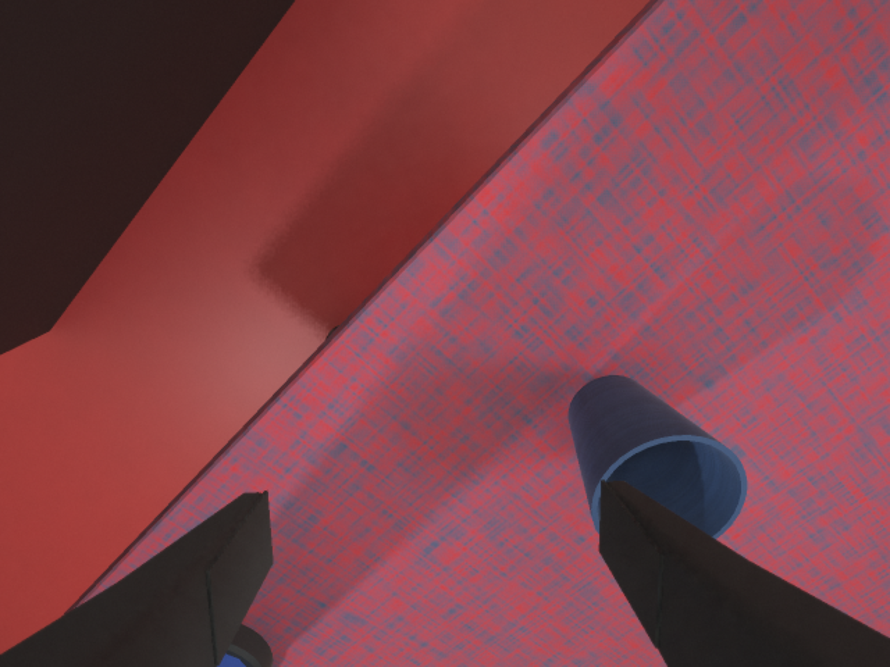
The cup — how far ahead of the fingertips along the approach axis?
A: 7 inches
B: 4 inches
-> A
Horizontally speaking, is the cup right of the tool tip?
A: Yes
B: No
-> A
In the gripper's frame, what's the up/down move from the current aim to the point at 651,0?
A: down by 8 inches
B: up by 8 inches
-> B
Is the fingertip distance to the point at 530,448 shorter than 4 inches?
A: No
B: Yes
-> A
